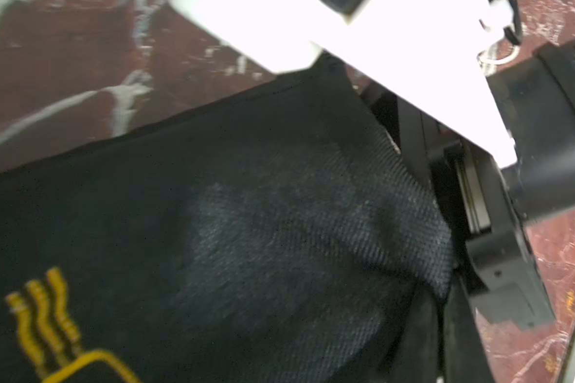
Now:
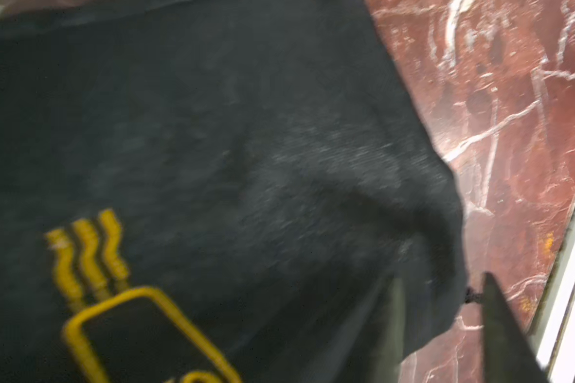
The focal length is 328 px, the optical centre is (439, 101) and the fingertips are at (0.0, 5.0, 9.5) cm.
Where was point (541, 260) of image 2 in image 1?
[563, 318]
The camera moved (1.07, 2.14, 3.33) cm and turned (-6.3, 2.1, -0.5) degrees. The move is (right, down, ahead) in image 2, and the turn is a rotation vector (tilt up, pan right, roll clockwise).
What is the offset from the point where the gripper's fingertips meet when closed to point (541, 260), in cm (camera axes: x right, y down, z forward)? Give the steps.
In image 1: (563, 318)
Lens distortion: small
Without the rotation = (563, 318) rotated by (6.3, -2.1, 0.5) degrees = (541, 268)
Shift in y = 268 − 260 = 8 px, too small to triangulate
Depth by eye ≈ 25.4 cm
Right of the camera ≈ 7.9 cm
Down from the camera ≈ 11.5 cm
From the fingertips = (right, down, depth) − fingertips = (7.9, 11.5, 25.4) − (0.0, 5.0, 9.5) = (7.9, 6.5, 15.9) cm
Between the fingers? no
